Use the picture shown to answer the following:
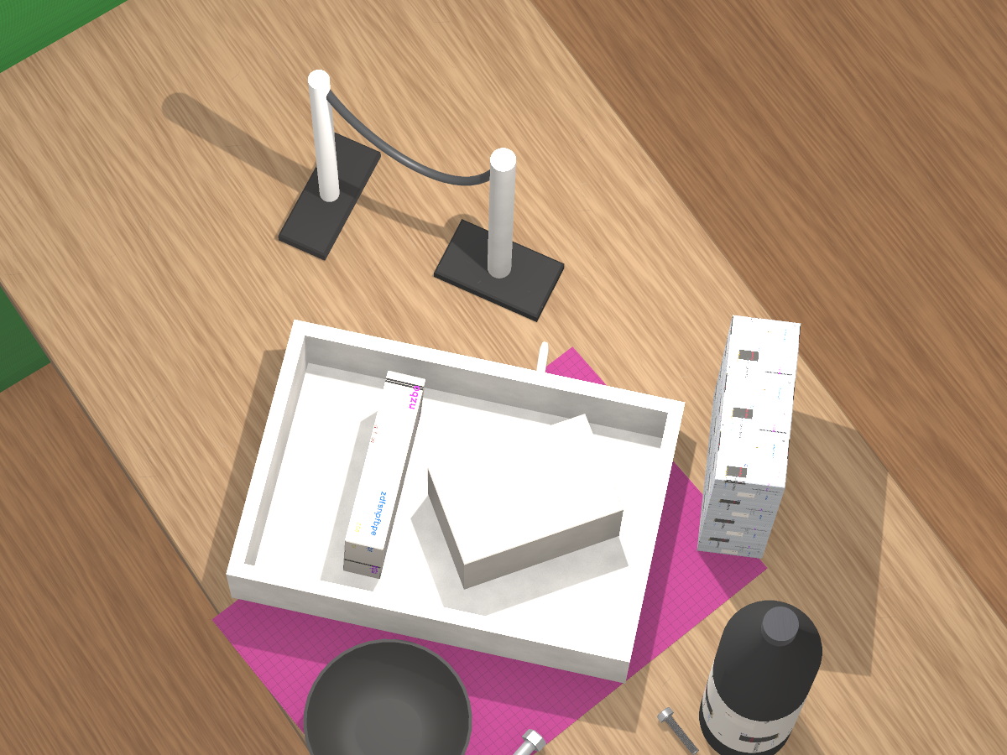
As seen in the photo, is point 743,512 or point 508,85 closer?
point 743,512

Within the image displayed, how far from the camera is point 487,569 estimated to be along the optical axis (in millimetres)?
2717

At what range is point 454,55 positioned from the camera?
2.96 m

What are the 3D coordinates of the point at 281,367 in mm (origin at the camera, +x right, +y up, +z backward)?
(-210, 10, -2754)

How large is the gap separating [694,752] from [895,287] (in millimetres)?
1129

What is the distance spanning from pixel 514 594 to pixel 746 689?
33.8 cm

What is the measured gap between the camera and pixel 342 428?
2809 mm

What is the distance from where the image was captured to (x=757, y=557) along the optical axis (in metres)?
2.77

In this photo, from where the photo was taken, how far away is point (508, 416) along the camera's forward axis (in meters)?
2.82

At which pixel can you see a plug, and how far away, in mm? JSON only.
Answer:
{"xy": [542, 357], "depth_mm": 2831}

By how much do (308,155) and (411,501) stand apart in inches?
15.01

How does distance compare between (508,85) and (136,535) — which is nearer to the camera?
(508,85)

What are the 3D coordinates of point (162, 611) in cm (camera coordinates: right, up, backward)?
(-41.1, -28.3, -350.4)

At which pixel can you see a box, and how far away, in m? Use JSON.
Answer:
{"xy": [748, 436], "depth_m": 2.591}

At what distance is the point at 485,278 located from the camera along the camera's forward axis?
2.85 m

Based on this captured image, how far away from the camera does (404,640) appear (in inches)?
105.93

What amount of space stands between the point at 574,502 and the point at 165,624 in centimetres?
94.4

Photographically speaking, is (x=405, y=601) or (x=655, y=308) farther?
(x=655, y=308)

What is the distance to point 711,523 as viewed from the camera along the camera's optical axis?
8.834ft
